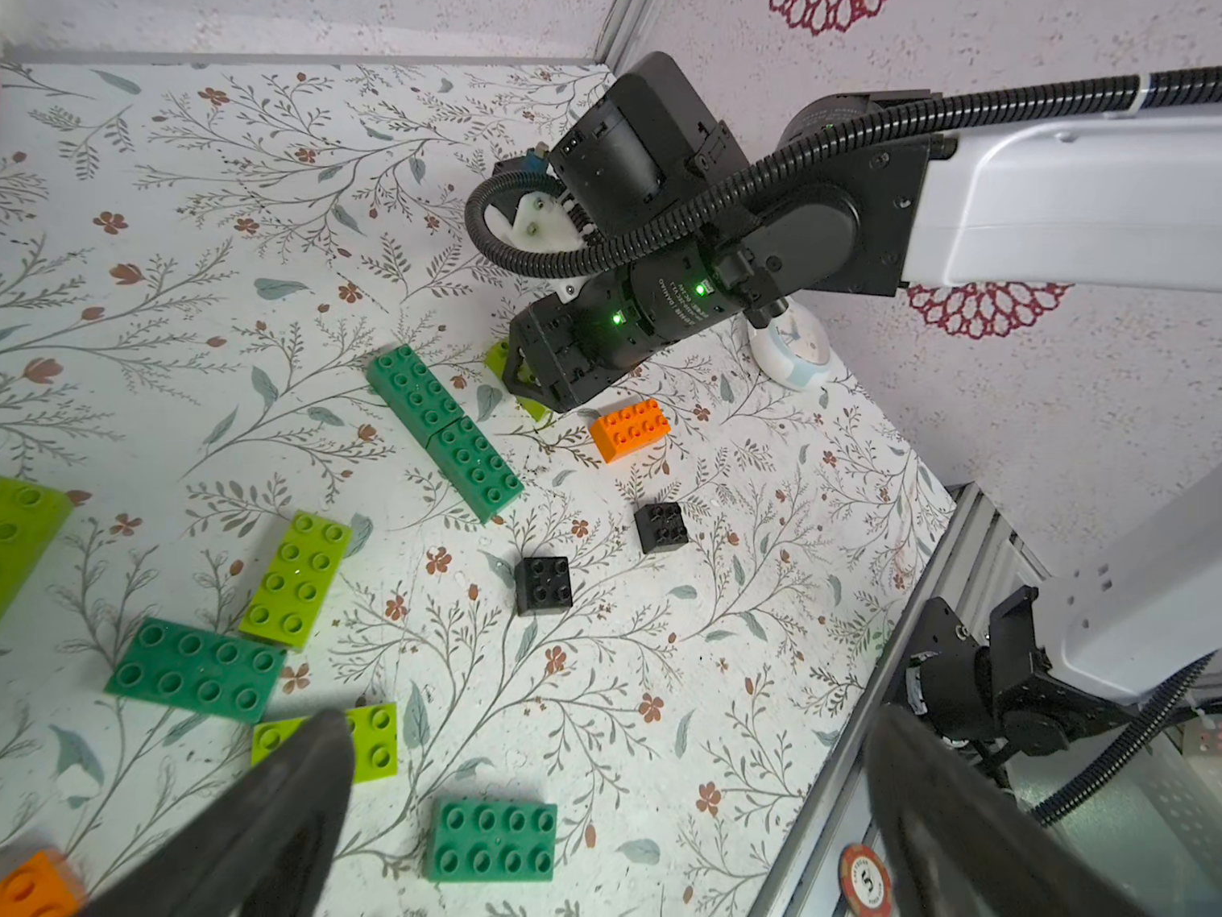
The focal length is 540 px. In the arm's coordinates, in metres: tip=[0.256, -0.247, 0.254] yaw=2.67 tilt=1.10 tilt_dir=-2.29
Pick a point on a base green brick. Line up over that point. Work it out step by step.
Base green brick: at (491, 841)
Spot straight below the gripper: (406, 780)
Error right in the picture ≈ 0.044 m
Error up in the picture ≈ -0.026 m
Picture right, in the arm's axes = (cos(yaw), sin(yaw)) = (cos(2.67), sin(2.67)) = (-0.891, 0.454)
Picture up, in the arm's axes = (-sin(yaw), cos(yaw)) = (-0.454, -0.891)
Move = error right × picture right + error up × picture up = 0.044 × (-0.891, 0.454) + (-0.026) × (-0.454, -0.891) = (-0.027, 0.043) m
Goal = tip + move = (0.256, -0.247) + (-0.027, 0.043) = (0.229, -0.204) m
Distance to move = √((-0.027)² + 0.043²) = 0.051 m
Lined up already (within 0.02 m)? 0.051 ≥ 0.02, so no
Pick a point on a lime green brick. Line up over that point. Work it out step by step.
Lime green brick: at (293, 589)
Spot straight below the gripper: (406, 780)
Error right in the picture ≈ -0.077 m
Error up in the picture ≈ 0.081 m
Picture right, in the arm's axes = (cos(yaw), sin(yaw)) = (cos(2.67), sin(2.67)) = (-0.891, 0.454)
Picture up, in the arm's axes = (-sin(yaw), cos(yaw)) = (-0.454, -0.891)
Move = error right × picture right + error up × picture up = -0.077 × (-0.891, 0.454) + 0.081 × (-0.454, -0.891) = (0.032, -0.107) m
Goal = tip + move = (0.256, -0.247) + (0.032, -0.107) = (0.288, -0.354) m
Distance to move = √(0.032² + (-0.107)²) = 0.112 m
Lined up already (within 0.02 m)? 0.112 ≥ 0.02, so no
